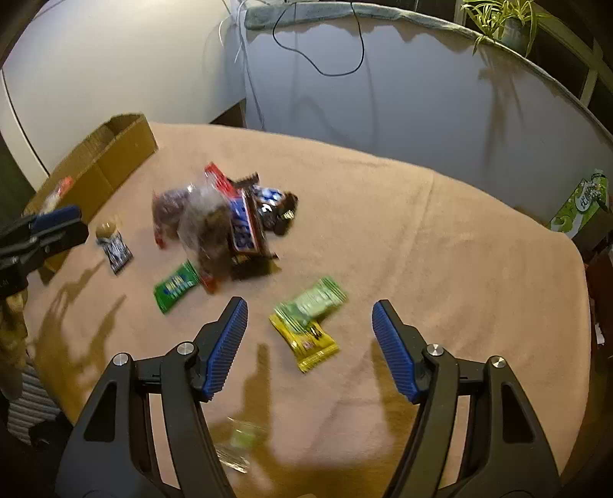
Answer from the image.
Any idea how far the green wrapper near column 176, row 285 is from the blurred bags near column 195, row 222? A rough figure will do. The distance is about 6 centimeters.
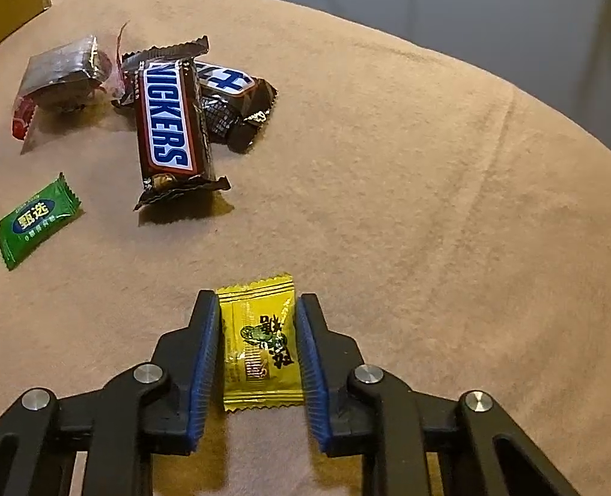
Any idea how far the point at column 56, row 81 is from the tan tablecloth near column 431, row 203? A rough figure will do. The distance is about 18 centimeters.
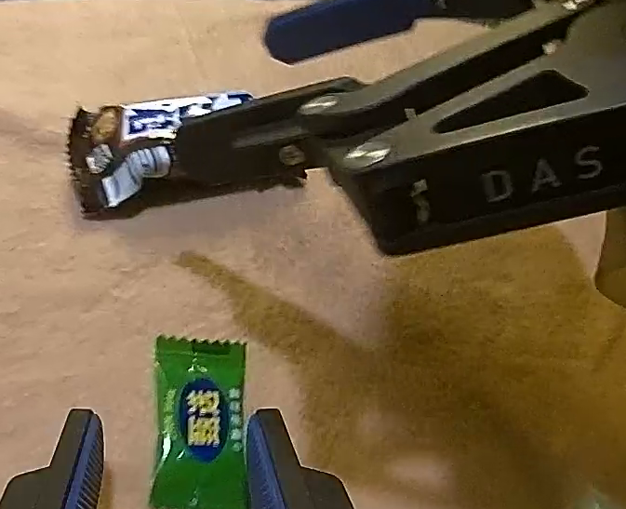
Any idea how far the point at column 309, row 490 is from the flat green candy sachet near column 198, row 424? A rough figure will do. The distance is about 5 centimeters.
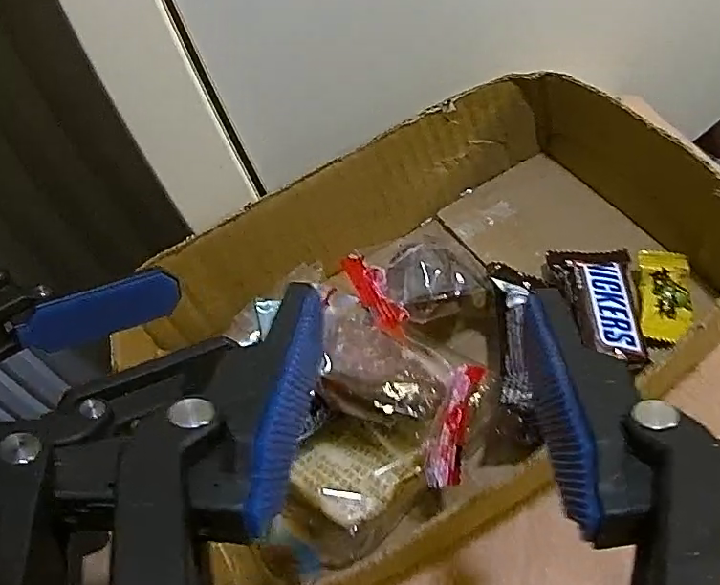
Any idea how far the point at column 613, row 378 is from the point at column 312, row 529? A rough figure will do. The distance is about 16 centimeters.
